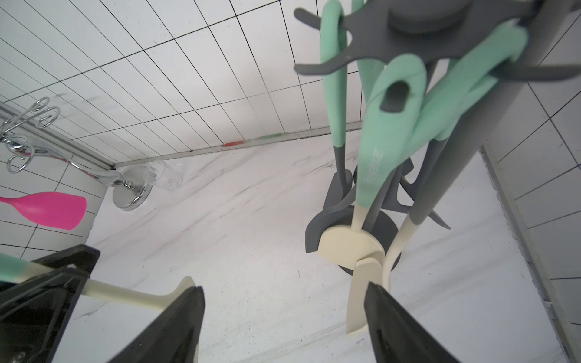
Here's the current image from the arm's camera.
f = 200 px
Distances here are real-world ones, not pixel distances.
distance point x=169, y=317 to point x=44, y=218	65.6 centimetres
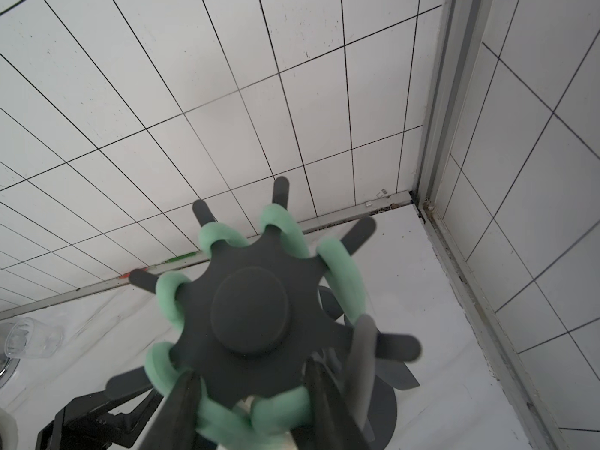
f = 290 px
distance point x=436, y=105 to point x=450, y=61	5.9 centimetres
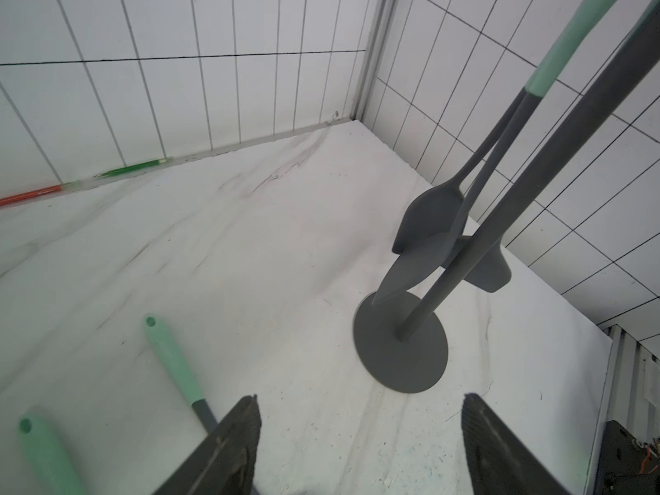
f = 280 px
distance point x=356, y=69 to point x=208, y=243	51.7 centimetres
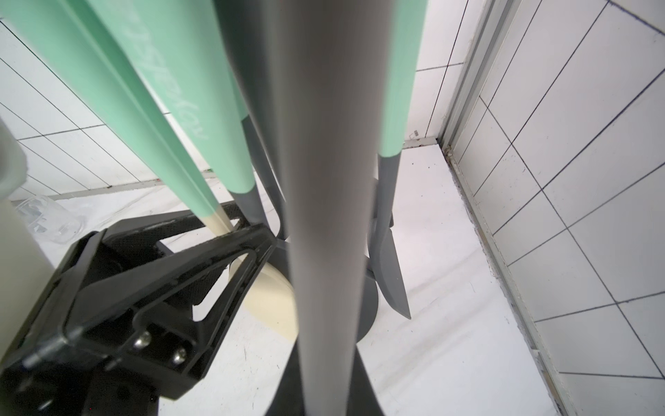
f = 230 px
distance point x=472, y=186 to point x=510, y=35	23.3 centimetres
